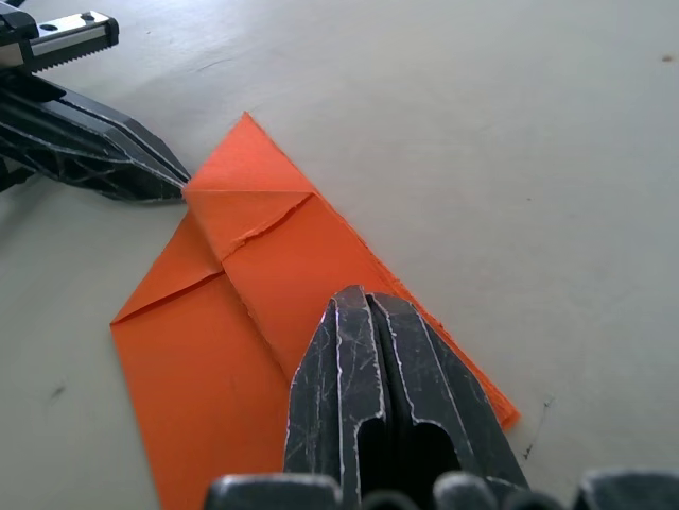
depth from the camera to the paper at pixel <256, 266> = 0.122 m
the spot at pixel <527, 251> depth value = 0.116 m
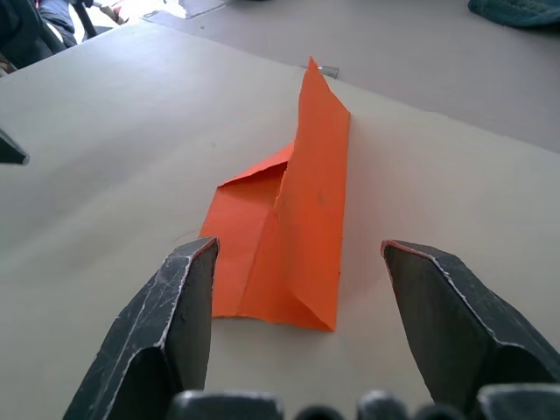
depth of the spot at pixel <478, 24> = 0.301 m
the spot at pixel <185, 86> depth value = 0.326 m
